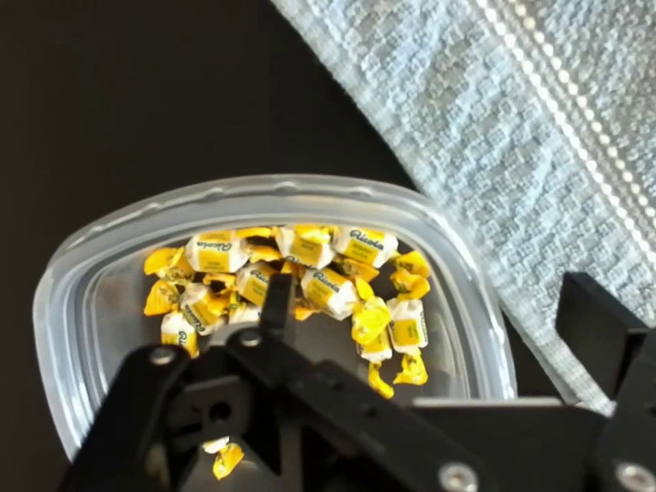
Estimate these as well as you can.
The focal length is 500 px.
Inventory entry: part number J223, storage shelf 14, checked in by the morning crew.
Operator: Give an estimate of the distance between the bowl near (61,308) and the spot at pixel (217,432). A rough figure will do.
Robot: 11 centimetres
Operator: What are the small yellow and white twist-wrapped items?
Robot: They are wrapped Ricola candies.
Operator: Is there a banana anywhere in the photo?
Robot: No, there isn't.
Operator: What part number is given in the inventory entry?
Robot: Part number J223
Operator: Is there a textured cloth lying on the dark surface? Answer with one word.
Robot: Yes
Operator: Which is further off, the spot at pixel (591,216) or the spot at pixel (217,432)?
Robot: the spot at pixel (591,216)
